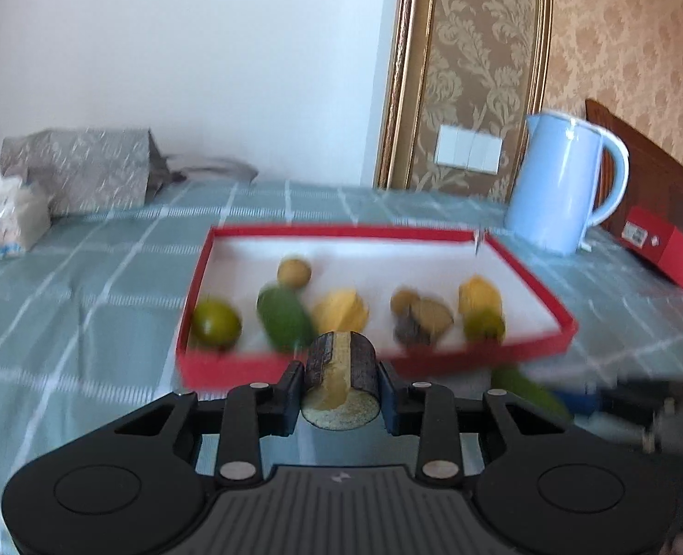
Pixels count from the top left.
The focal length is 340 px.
Checking the short brown fruit stub located at (342,376) against the spot at pixel (422,200), the one with less depth is the short brown fruit stub located at (342,376).
Of the spot at pixel (269,201) and the spot at pixel (218,108), the one farther from the camera is the spot at pixel (218,108).
Looking through the camera, the spot at pixel (359,158) is about 77.6 cm away.
Comparing the spot at pixel (612,151) and the spot at pixel (442,269), the more distant object is the spot at pixel (612,151).
The camera is separated from the spot at pixel (114,188) by 41.4 cm.
From the spot at pixel (359,158) to the short brown fruit stub located at (342,376) it is 72.2 cm.
